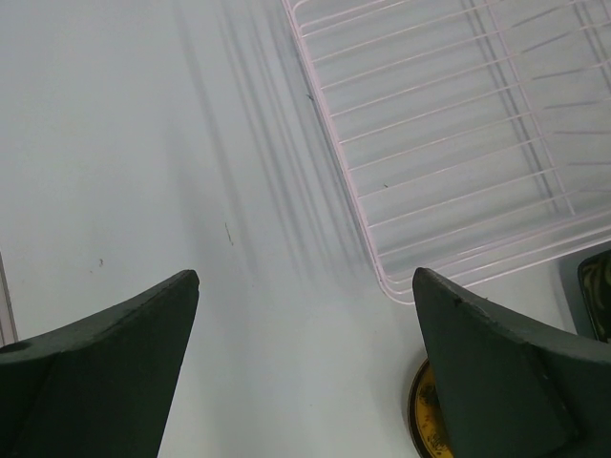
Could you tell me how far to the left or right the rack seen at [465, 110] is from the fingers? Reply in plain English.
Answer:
Maybe 0.169 metres to the right.
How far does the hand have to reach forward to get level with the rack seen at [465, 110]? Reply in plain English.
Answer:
About 0.257 metres along the axis.
